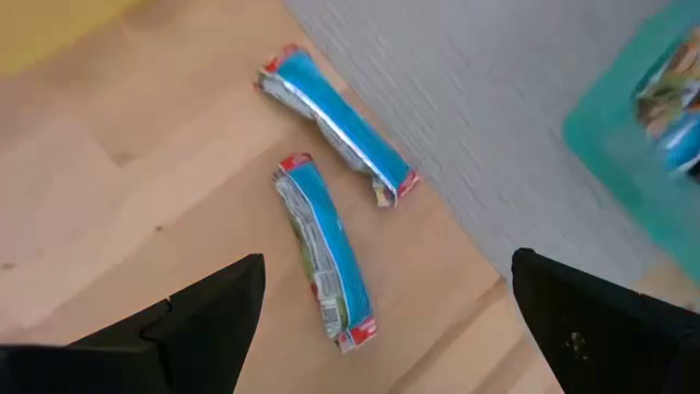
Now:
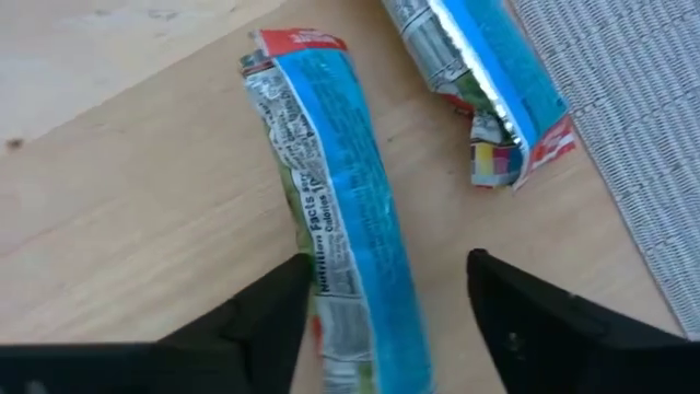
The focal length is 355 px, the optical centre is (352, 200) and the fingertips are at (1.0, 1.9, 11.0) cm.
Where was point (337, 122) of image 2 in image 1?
[315, 194]
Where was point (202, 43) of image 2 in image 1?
[239, 167]
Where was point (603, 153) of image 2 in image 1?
[433, 181]
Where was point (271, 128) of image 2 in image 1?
[286, 201]
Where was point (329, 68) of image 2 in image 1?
[308, 171]
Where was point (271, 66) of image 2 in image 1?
[285, 175]
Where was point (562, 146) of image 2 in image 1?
[414, 182]
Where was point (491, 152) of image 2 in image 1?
[382, 192]
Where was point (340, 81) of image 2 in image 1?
[313, 177]
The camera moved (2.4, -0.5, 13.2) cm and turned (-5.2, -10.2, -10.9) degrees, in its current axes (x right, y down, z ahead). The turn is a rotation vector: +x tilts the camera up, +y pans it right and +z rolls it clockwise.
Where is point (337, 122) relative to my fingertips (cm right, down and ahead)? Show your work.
Match in image 1: (315, 194)
Lens distortion: small
Without the rotation = (315, 194) rotated by (5.2, 10.2, 10.9) degrees = (383, 161)
Shift in x = 383 - 337 = 46 px
Pixels from centre = 383 - 352 = 31 px
Depth = (focal length × move right - pixels from centre × move ahead) / shift = (355 × 2.4 - 31 × 13.2) / 46 = (852 - 409.2) / 46 = 442.8 / 46 = 9.6 cm
Right of the camera = (x - centre x) × depth / focal length = (337 - 352) × 9.6 / 355 = -0.4 cm
Down from the camera = (y - centre y) × depth / focal length = (122 - 200) × 9.6 / 355 = -2.1 cm
From the fingertips = (right, down, depth) - fingertips = (-0.4, -2.1, 9.6) - (1.0, 1.9, 11.0) = (-1.4, -4.0, -1.4) cm
Would the fingertips close on that exact spot? no
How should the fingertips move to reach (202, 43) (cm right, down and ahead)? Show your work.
Match in image 1: (239, 167)
Lens distortion: small
Without the rotation = (239, 167) rotated by (5.2, 10.2, 10.9) degrees = (315, 122)
Shift in x = 315 - 202 = 113 px
Pixels from centre = 315 - 352 = -37 px
Depth = (focal length × move right - pixels from centre × move ahead) / shift = (355 × 2.4 - (-37) × 13.2) / 113 = (852 - (-488.4)) / 113 = 1340.4 / 113 = 11.9 cm
Right of the camera = (x - centre x) × depth / focal length = (202 - 352) × 11.9 / 355 = -5.0 cm
Down from the camera = (y - centre y) × depth / focal length = (43 - 200) × 11.9 / 355 = -5.3 cm
From the fingertips = (right, down, depth) - fingertips = (-5.0, -5.3, 11.9) - (1.0, 1.9, 11.0) = (-6.0, -7.2, 0.9) cm
Would the fingertips close on that exact spot? no
